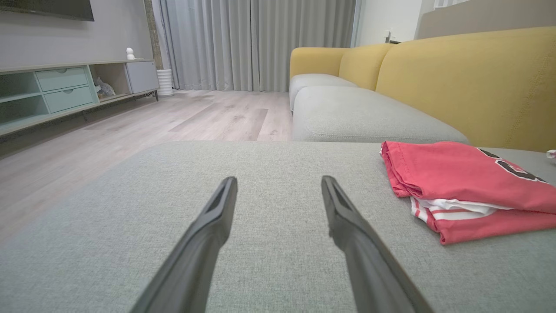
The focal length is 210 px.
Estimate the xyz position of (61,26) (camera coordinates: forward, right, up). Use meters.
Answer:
(1.749, -1.939, 1.242)

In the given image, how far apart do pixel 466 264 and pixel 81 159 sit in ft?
5.610

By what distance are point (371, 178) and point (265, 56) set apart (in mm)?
3628

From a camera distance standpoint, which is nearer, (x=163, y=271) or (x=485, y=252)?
(x=163, y=271)

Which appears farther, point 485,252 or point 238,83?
point 238,83

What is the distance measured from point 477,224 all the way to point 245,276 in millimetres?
243

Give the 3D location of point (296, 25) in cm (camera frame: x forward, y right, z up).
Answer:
(323.0, 27.2, 215.7)

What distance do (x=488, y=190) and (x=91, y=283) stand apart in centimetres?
42.1

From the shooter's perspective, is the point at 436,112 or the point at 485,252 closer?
the point at 485,252

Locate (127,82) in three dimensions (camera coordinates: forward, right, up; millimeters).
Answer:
(2192, -1603, 882)

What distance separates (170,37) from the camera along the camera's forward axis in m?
3.365

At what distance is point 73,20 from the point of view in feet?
6.090

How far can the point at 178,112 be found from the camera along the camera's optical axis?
7.318 feet

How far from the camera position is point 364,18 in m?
2.710

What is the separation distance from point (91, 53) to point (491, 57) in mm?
3105

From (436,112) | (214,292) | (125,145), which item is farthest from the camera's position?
(125,145)

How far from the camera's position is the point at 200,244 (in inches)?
2.63

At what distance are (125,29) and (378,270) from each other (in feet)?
11.681

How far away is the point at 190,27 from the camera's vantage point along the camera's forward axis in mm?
3300

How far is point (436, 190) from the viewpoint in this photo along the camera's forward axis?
0.780 feet

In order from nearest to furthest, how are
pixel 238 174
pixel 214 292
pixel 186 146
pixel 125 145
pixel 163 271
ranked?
pixel 163 271, pixel 214 292, pixel 238 174, pixel 186 146, pixel 125 145

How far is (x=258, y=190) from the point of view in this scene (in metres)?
0.290

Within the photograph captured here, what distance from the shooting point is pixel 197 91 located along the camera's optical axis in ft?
11.557
